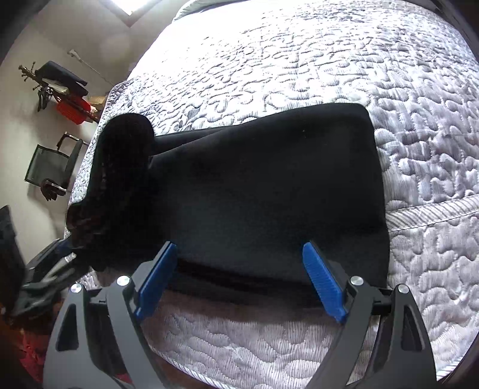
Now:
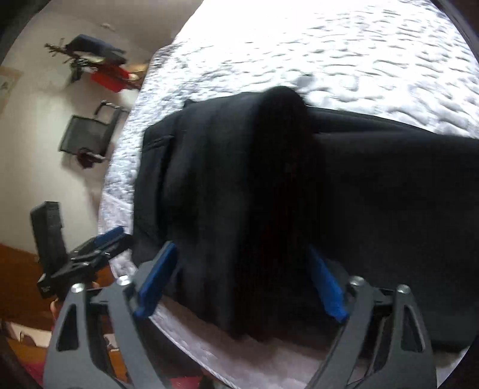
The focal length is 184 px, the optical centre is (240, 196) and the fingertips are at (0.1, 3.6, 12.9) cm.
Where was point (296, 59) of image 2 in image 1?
[194, 95]
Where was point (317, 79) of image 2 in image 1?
[201, 109]
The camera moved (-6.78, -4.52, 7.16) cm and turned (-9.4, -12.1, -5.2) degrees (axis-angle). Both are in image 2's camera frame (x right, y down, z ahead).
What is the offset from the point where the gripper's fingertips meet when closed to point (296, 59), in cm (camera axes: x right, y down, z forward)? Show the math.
In image 1: (194, 95)
Lens distortion: too large to triangulate
Depth ≈ 15.9 cm
Right of the camera ≈ 6.3 cm
Down from the camera ≈ -15.7 cm
From the fingertips = (right, down, depth) − fingertips = (6.3, -15.7, 15.9) − (0.1, 3.6, 12.9) = (6.2, -19.3, 3.0) cm
If I closed now, would that point be between the fingertips? no
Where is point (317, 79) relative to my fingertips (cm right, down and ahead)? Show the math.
In image 1: (201, 109)
Lens distortion: too large to triangulate
Depth ≈ 14.0 cm
Right of the camera ≈ 7.4 cm
Down from the camera ≈ -11.3 cm
From the fingertips = (right, down, depth) − fingertips = (7.4, -11.3, 14.0) − (0.1, 3.6, 12.9) = (7.3, -14.9, 1.1) cm
If I closed now, would that point be between the fingertips? no
